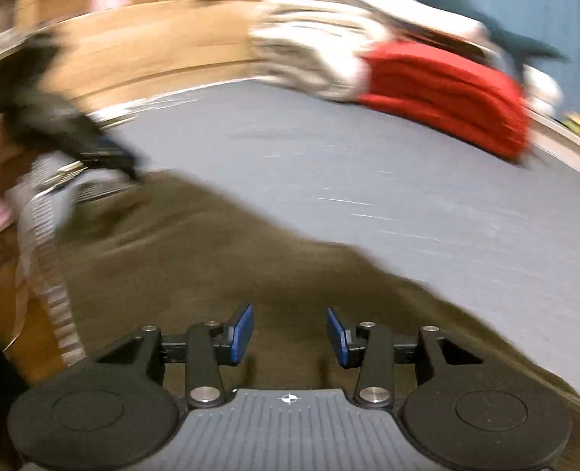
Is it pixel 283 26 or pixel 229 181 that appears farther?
pixel 283 26

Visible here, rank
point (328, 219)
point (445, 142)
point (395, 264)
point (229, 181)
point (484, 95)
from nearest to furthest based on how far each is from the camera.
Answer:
point (395, 264) < point (328, 219) < point (229, 181) < point (484, 95) < point (445, 142)

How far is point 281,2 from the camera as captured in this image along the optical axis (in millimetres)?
944

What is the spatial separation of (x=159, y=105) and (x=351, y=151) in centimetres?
80.5

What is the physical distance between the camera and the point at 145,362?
0.215 ft

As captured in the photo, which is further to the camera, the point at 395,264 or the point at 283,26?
the point at 283,26

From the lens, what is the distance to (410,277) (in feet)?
1.00

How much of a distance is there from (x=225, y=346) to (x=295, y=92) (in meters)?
1.19

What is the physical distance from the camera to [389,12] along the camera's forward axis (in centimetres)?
75.3

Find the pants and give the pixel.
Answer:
[217, 263]

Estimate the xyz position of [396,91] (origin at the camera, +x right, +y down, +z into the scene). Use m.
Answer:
(0.347, -0.475, 0.812)

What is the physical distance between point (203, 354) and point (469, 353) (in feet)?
0.26

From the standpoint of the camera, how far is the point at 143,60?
84.2 cm

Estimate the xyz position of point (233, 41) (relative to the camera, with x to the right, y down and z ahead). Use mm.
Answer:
(-253, -877, 1064)

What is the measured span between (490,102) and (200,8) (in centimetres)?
112.7

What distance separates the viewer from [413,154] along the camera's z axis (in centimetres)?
61.7

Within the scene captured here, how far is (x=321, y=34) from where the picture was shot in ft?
2.95

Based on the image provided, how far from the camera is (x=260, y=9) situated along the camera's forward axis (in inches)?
40.91
